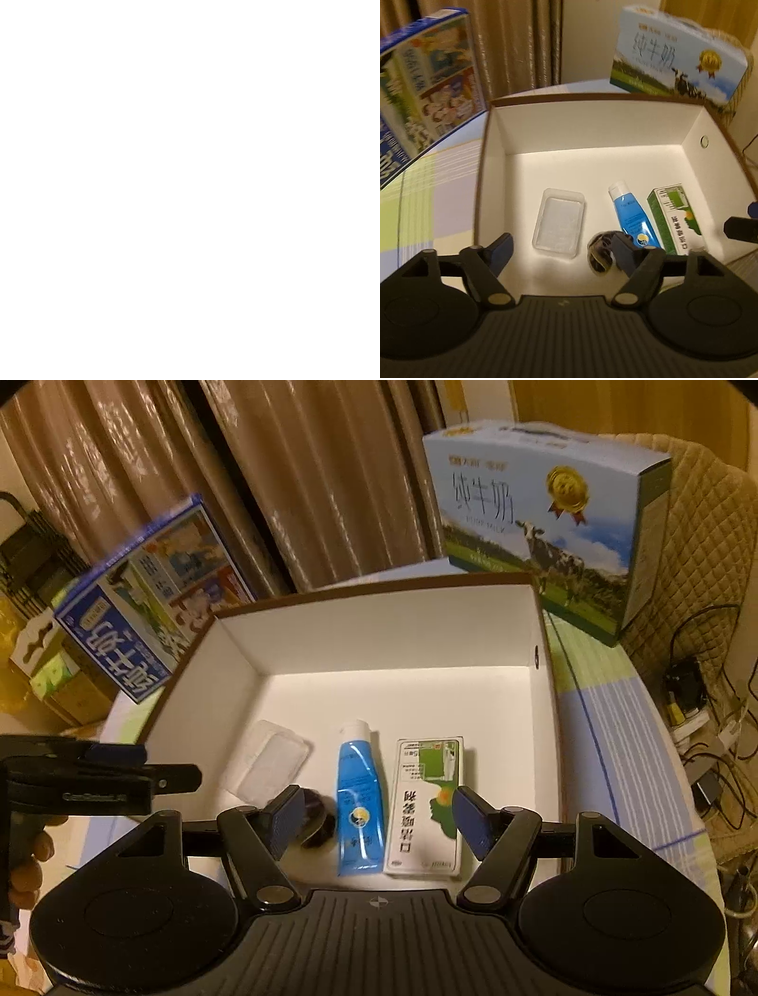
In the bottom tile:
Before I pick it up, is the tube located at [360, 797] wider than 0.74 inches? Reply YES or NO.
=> YES.
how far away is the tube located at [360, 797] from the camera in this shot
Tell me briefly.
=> Around 11.8 inches.
